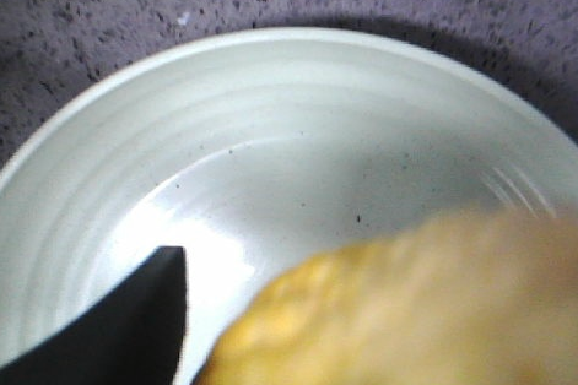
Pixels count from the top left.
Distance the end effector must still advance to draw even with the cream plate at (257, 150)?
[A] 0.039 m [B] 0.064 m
B
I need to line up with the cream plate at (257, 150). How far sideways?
left 0.016 m
